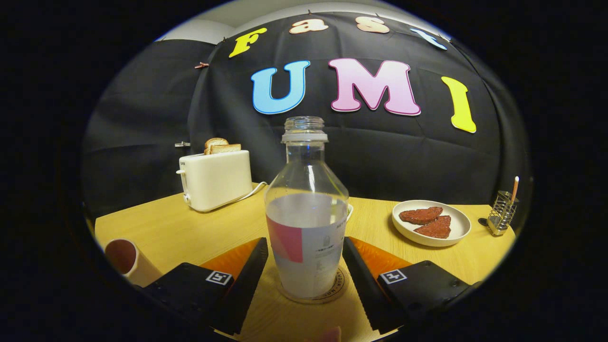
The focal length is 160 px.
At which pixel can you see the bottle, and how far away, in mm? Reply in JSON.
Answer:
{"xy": [306, 213], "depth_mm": 92}

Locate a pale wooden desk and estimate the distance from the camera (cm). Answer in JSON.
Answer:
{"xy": [189, 227], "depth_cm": 26.7}

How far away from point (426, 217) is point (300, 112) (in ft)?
1.895

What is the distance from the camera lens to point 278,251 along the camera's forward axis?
10.5 cm

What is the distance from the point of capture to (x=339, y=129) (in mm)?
525

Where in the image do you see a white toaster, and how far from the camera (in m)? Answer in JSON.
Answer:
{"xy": [216, 179], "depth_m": 0.367}

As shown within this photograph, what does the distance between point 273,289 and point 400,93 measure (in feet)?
2.203

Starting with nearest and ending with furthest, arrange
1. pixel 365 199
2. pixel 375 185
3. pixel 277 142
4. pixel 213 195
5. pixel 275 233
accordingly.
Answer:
pixel 275 233 < pixel 213 195 < pixel 365 199 < pixel 375 185 < pixel 277 142

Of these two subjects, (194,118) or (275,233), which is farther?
(194,118)

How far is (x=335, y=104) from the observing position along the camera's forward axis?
0.506m

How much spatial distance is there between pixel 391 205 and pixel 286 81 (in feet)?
2.212

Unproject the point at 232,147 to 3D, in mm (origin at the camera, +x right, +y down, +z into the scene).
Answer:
(-234, -105, 437)

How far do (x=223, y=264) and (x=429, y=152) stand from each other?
2.011 ft

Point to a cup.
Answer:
(128, 261)

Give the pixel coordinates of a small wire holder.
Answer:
[502,213]

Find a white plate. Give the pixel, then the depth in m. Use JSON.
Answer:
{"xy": [430, 238], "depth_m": 0.167}

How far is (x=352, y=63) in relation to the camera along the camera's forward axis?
0.435m

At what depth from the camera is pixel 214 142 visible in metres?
0.429

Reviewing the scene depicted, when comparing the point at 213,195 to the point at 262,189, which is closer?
the point at 213,195

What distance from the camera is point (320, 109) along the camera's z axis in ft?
1.749

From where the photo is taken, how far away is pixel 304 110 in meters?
0.557

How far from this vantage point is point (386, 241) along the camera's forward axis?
0.732 ft

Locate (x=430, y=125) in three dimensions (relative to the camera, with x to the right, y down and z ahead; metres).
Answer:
(0.431, -0.208, 0.393)
